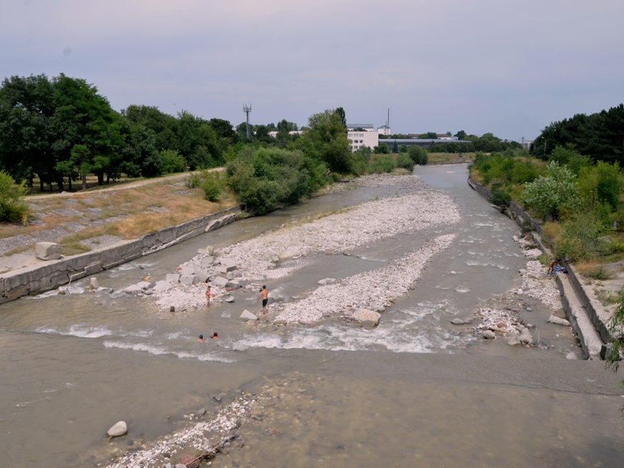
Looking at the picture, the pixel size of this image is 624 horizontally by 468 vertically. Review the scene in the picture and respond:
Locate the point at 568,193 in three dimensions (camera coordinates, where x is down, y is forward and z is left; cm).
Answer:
(-262, 2906, -1649)

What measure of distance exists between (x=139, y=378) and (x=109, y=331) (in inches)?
157

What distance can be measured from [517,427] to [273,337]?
24.2ft

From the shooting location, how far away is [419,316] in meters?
16.1

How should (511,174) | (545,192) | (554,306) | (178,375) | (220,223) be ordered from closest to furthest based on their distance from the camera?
(178,375), (554,306), (545,192), (220,223), (511,174)

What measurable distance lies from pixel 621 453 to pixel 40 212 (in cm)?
2904

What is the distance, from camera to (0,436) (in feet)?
31.1

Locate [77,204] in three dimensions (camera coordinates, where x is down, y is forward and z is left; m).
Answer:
(-1.95, 29.48, 15.75)

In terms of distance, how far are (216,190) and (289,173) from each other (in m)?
8.62

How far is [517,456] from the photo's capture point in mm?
8877

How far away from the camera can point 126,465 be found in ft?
27.7

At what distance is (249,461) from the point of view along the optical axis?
8.69 m

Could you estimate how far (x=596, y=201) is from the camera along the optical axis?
27515 millimetres

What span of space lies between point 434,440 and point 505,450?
4.50 feet

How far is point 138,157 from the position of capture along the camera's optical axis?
45135 mm

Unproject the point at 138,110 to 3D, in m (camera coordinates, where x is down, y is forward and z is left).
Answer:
(-16.56, 59.19, 23.34)

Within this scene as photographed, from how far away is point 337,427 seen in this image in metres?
9.79

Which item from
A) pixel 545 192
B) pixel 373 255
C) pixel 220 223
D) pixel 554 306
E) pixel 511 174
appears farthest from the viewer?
pixel 511 174

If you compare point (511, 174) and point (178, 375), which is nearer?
point (178, 375)

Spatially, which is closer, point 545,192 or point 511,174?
point 545,192

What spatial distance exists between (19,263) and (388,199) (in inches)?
1486

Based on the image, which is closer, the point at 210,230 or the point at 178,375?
the point at 178,375

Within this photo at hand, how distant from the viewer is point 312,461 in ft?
28.6
